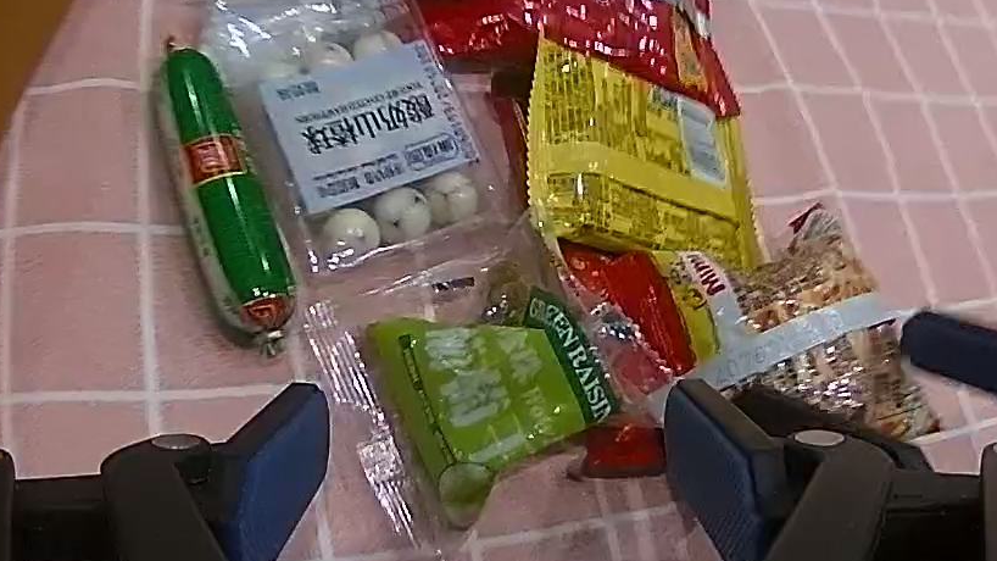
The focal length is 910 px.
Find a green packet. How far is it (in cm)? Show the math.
Location: (480, 401)
Opposite edges: (405, 432), (585, 338)
Size in the image = sqrt((585 - 405)^2 + (432 - 338)^2) = 203 px
Physical size ≈ 4.9 cm
Distance = focal length * physical size / size in the image = 910 * 4.9 / 203 = 22.0 cm
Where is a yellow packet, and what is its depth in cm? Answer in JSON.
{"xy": [629, 165], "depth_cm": 26.7}
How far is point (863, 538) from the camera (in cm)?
7.7
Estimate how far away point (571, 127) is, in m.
0.266
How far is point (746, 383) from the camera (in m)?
0.223
